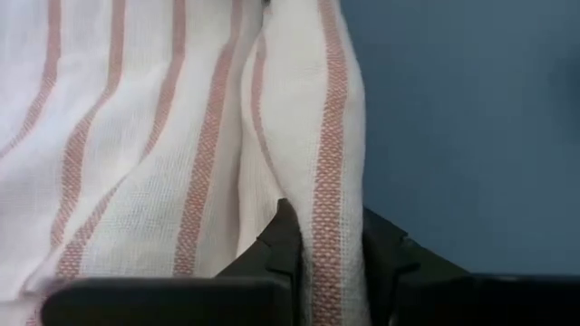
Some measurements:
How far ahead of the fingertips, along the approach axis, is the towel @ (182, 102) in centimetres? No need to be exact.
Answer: 4 cm.
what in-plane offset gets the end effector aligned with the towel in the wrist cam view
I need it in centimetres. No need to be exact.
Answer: 6 cm left, 4 cm up.
